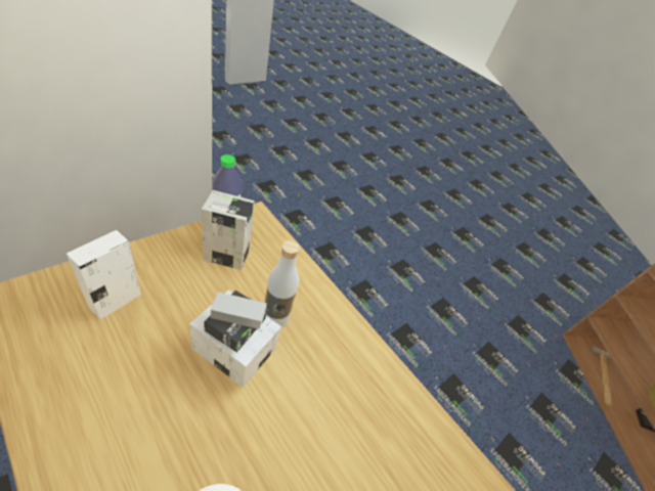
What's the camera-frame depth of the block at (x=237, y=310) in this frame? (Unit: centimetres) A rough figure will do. Approximately 64 centimetres.
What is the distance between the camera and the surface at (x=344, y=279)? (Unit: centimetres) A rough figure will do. It's about 184 centimetres away.
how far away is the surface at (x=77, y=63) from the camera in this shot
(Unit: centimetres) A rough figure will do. Roughly 86 centimetres from the viewpoint.
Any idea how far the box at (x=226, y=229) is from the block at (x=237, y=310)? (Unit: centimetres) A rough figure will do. The distance is about 23 centimetres.
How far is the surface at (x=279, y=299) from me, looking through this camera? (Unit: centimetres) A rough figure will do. I'd say 72 centimetres.
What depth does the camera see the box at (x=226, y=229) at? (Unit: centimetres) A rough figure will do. The box at (x=226, y=229) sits about 80 centimetres away.
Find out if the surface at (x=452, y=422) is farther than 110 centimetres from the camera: nope
